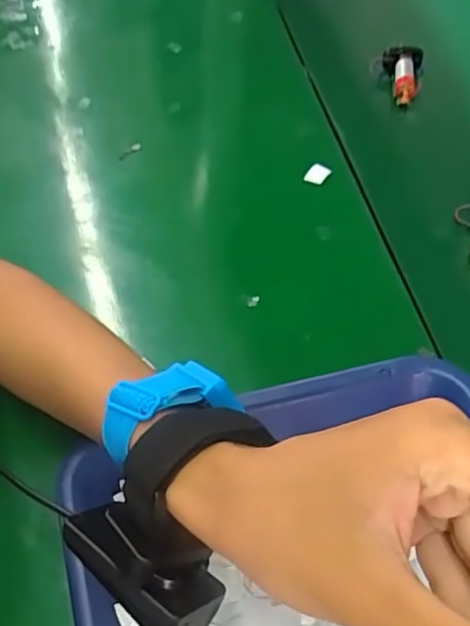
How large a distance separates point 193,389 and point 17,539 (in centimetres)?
17.2

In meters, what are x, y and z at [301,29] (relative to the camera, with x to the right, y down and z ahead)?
(0.074, -0.307, 0.759)

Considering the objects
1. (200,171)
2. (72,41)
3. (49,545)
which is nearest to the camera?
(49,545)

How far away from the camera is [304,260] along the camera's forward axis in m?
0.460

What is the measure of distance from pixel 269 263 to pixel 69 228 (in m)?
0.152

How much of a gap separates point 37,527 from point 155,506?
0.542 feet

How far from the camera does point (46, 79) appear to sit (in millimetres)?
584

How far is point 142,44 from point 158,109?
94mm

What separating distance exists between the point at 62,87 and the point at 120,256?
20.2 centimetres

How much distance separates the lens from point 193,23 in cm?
63.1

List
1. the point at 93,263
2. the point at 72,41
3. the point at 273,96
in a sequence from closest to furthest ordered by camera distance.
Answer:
the point at 93,263, the point at 273,96, the point at 72,41

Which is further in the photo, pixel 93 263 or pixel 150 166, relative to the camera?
pixel 150 166

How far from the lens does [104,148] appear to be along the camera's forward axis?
52.6 cm

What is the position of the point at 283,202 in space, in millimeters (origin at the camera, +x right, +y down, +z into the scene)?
(37, -79, 488)

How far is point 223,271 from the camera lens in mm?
450

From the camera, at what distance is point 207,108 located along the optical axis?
559 mm

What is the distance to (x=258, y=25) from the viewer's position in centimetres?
62.4

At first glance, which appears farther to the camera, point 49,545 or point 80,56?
point 80,56

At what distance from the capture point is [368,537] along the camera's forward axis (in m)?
0.167

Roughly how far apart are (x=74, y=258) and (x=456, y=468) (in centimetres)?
35.5

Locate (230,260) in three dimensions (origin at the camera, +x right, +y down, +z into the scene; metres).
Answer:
(-0.004, -0.034, 0.454)

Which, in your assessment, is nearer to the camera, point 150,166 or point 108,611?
point 108,611

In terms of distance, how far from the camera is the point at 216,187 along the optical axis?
0.500m
